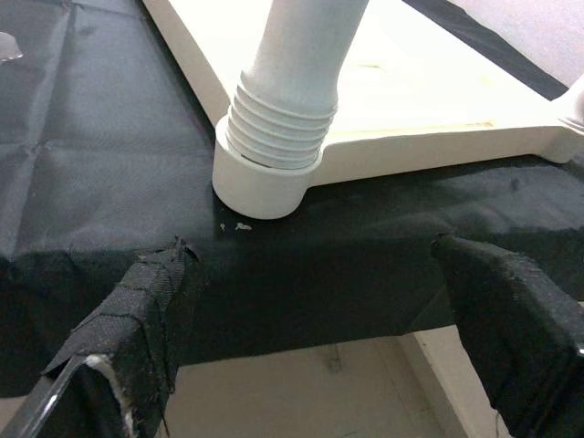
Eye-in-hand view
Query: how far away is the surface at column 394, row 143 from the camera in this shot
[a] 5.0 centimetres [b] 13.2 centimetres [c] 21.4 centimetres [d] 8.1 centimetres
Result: [c] 21.4 centimetres
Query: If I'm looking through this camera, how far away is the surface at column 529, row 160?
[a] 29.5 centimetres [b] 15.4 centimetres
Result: [a] 29.5 centimetres
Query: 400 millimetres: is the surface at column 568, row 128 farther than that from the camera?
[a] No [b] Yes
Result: [a] No
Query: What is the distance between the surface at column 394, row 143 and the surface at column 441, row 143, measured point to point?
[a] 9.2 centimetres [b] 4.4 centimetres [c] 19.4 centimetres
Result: [b] 4.4 centimetres
